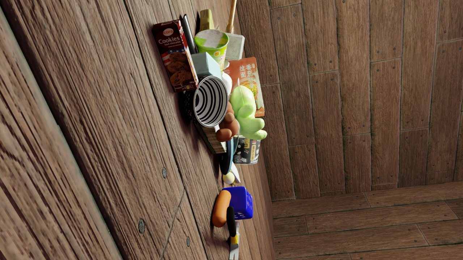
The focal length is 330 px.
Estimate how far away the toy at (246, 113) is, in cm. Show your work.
Edge pixels: (238, 79), (257, 140)
Real size ≈ 21.8 cm
Size in pixels = sqrt((257 - 238)^2 + (140 - 79)^2) = 64 px
Depth = focal length * real size / size in pixels = 330 * 21.8 / 64 = 112.4 cm
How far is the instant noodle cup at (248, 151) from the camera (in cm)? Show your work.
Edge pixels: (241, 135), (235, 163)
Real size ≈ 11.8 cm
Size in pixels = sqrt((241 - 235)^2 + (163 - 135)^2) = 29 px
Depth = focal length * real size / size in pixels = 330 * 11.8 / 29 = 134.3 cm
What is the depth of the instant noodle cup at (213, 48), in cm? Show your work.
Edge pixels: (220, 31), (220, 70)
Real size ≈ 11.7 cm
Size in pixels = 70 - 31 = 39 px
Depth = focal length * real size / size in pixels = 330 * 11.7 / 39 = 99.0 cm
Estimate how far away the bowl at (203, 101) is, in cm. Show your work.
Edge pixels: (207, 75), (207, 127)
Real size ≈ 12.3 cm
Size in pixels = 127 - 75 = 52 px
Depth = focal length * real size / size in pixels = 330 * 12.3 / 52 = 78.1 cm
